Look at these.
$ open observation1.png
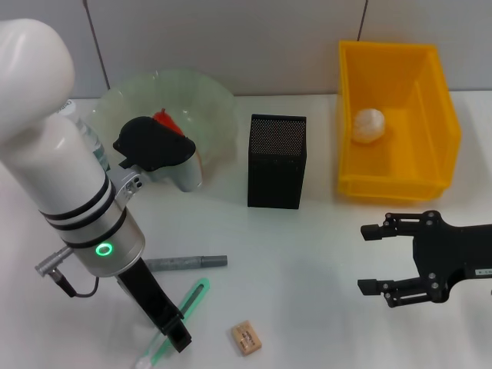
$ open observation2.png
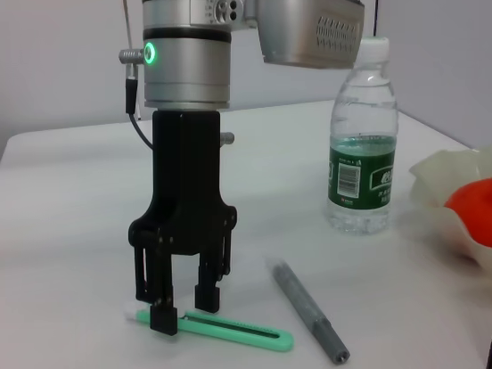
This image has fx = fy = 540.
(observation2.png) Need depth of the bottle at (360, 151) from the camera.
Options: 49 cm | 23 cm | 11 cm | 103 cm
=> 49 cm
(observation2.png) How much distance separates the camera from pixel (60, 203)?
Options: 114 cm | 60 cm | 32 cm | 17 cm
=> 60 cm
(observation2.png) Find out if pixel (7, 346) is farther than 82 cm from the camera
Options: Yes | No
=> No
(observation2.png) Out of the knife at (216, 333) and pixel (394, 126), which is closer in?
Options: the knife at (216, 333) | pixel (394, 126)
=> the knife at (216, 333)
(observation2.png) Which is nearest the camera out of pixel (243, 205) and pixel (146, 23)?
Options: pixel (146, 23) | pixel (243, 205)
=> pixel (146, 23)
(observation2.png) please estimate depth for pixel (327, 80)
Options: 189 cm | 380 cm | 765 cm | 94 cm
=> 94 cm
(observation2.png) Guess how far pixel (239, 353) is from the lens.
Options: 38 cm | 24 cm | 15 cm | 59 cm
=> 38 cm
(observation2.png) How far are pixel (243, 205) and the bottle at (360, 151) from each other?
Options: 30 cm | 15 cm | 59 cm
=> 15 cm
